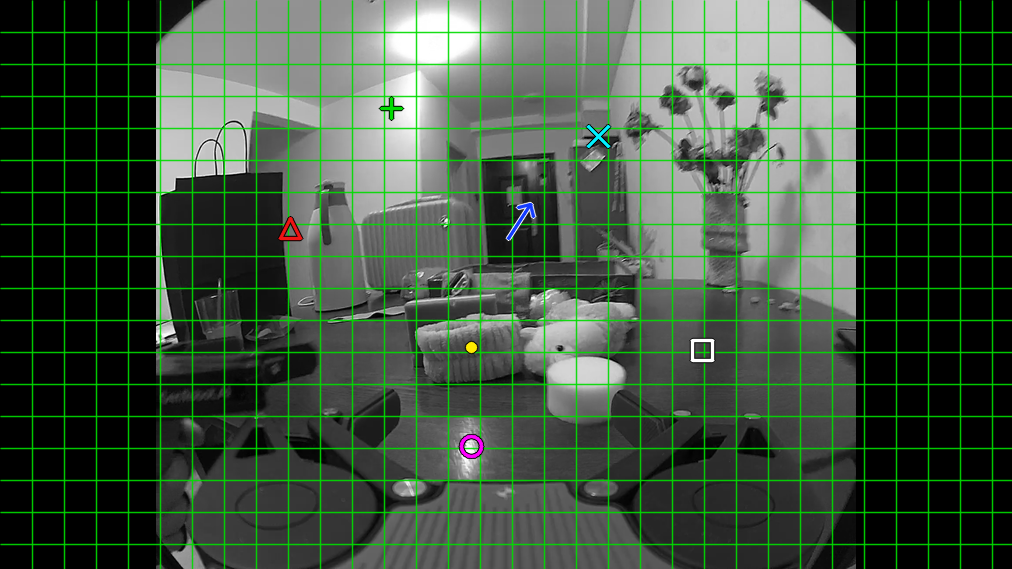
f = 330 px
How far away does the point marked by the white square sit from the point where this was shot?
1.1 ft
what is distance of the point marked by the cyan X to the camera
9.7 ft
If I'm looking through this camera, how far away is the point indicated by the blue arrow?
15.6 ft
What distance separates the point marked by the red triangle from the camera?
10.3 ft
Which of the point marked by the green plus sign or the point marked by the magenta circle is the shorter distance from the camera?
The point marked by the magenta circle
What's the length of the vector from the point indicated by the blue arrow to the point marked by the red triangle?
11.1 ft
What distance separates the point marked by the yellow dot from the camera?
0.9 ft
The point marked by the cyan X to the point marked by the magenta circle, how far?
11.5 ft
